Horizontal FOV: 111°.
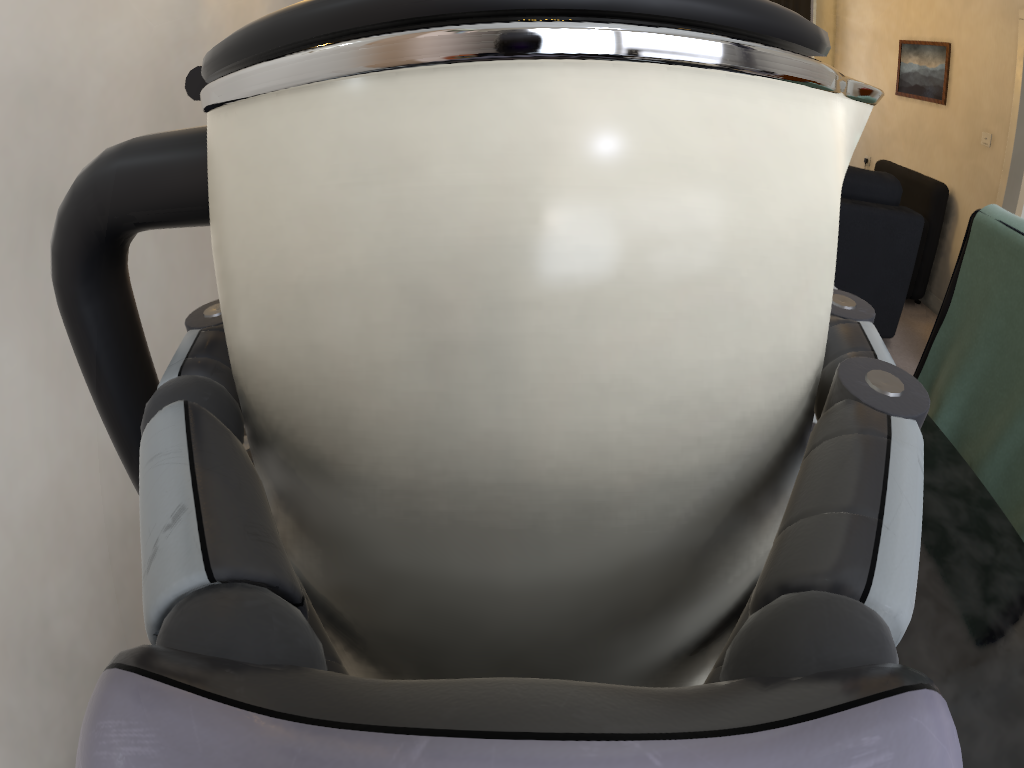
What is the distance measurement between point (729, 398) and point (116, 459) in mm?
1089

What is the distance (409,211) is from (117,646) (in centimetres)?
113.6

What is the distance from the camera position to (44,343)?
2.054 feet

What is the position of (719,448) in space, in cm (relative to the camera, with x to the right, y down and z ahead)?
(2.7, 0.8, 6.5)

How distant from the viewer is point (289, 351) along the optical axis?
6.3 cm

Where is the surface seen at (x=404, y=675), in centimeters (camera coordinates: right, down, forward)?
(-2.0, 5.5, 8.9)

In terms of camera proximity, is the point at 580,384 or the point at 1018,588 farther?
the point at 1018,588

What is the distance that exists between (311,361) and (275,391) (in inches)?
0.46

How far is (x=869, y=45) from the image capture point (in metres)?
2.995

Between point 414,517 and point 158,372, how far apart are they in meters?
1.149

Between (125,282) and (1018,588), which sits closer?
(125,282)

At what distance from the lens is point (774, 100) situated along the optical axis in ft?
0.161

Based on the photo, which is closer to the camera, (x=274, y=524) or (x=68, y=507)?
(x=274, y=524)

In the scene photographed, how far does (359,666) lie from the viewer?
0.097 meters

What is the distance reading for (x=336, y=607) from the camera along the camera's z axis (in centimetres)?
8.9

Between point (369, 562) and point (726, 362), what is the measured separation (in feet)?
0.190

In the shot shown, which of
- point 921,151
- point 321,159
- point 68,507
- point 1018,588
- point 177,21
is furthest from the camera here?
point 921,151

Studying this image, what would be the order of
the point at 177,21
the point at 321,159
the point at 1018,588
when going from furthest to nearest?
the point at 177,21 > the point at 1018,588 > the point at 321,159

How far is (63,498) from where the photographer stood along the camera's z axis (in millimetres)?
658

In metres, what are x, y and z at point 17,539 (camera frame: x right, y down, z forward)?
(-0.767, 0.241, 0.541)

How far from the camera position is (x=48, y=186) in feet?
1.949

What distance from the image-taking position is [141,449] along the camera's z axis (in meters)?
0.067
